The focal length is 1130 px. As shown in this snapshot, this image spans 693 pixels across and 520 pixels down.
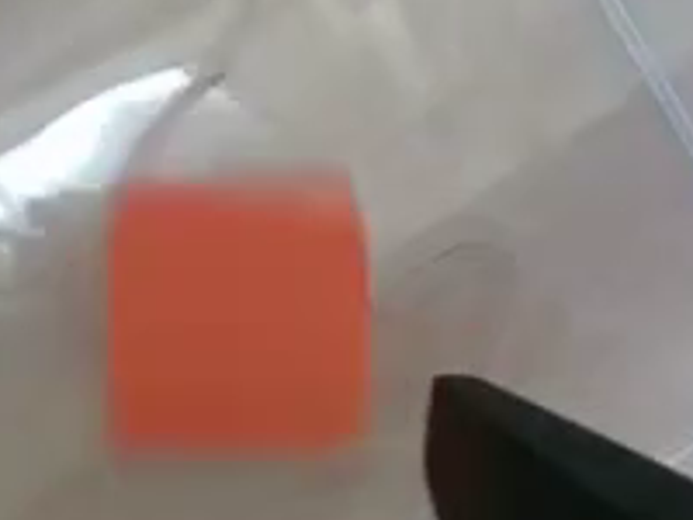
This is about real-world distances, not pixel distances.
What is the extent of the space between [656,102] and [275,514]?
85 mm

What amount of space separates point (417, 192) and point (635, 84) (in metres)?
0.04

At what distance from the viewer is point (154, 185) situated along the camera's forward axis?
0.538 feet

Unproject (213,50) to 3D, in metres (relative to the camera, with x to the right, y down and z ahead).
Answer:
(-0.020, -0.031, 0.167)

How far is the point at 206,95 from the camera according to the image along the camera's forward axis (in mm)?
167

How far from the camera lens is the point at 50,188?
0.530ft

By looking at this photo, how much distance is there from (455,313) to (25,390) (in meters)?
0.07

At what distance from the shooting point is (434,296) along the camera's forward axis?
17.5 centimetres

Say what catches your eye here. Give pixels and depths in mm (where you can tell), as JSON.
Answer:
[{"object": "clear bin", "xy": [594, 15]}, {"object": "orange block", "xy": [237, 310], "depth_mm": 151}]

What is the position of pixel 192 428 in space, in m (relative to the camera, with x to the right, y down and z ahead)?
(-0.021, 0.023, 0.152)

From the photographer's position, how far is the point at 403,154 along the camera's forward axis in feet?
0.57

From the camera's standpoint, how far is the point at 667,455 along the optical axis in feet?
0.60

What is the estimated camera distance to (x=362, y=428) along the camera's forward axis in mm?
172

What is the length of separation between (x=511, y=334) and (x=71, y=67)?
0.08 m

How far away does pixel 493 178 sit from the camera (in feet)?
0.58
